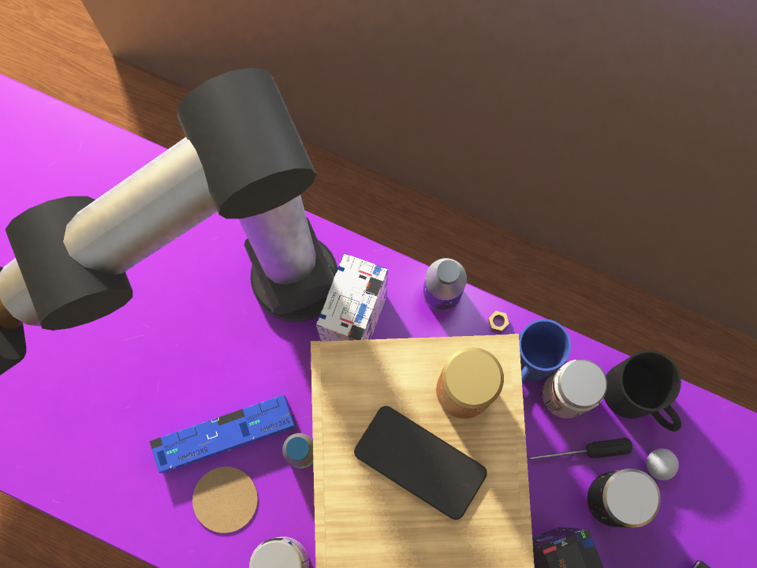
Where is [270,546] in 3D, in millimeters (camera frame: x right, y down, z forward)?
(-137, 330, 1310)

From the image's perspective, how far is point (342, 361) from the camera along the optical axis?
1232 mm

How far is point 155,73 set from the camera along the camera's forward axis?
2397 mm

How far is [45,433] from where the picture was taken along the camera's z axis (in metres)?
1.450

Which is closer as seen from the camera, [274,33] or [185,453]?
[185,453]

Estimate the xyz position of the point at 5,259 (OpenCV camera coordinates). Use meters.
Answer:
(-0.540, -0.036, 1.504)

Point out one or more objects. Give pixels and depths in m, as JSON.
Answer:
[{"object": "can", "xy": [624, 498], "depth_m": 1.324}, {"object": "phone", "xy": [420, 462], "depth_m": 1.198}]

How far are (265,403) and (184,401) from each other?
4.83 inches

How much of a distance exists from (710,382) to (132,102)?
1.431m

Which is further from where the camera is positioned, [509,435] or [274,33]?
[274,33]

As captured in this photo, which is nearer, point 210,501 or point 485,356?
point 485,356

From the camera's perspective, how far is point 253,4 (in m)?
1.783

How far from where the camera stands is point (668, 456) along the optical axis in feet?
4.610

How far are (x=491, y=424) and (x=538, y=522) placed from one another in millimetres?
279

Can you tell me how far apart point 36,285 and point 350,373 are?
39.0cm

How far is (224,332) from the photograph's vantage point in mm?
1481

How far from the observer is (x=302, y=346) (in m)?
1.477

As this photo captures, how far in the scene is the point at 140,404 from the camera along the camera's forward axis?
1459 millimetres
